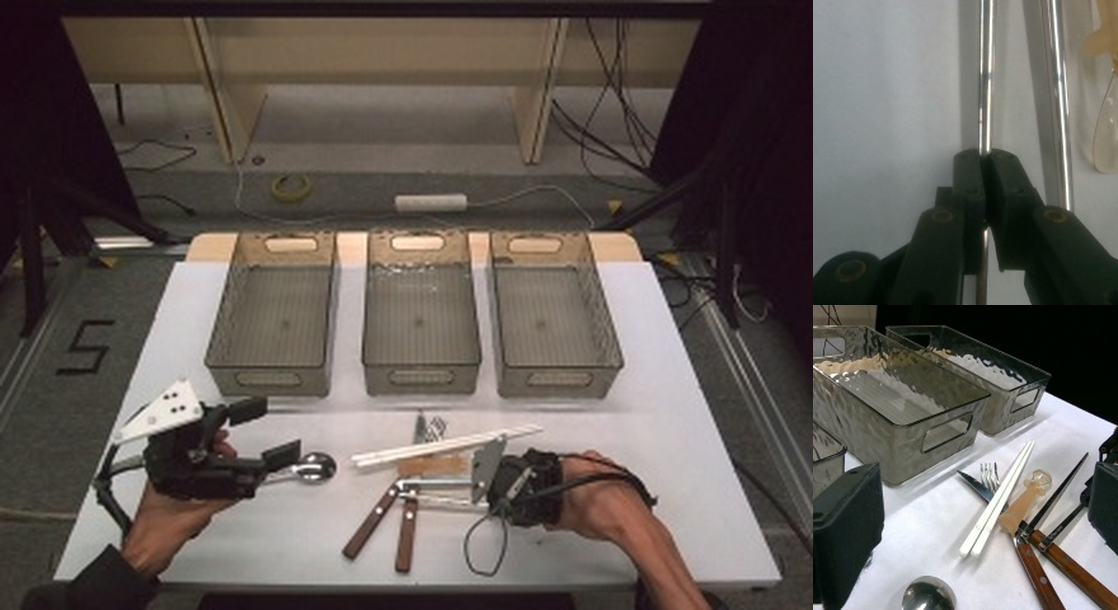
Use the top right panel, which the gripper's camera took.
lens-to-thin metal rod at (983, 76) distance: 11 cm.
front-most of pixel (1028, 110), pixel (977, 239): Pixel (977, 239).
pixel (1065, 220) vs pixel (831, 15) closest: Pixel (1065, 220).
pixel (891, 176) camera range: 11 cm.
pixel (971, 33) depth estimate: 11 cm.
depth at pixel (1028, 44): 11 cm.
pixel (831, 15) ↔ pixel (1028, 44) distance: 8 cm.
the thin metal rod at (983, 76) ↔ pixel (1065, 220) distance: 7 cm.
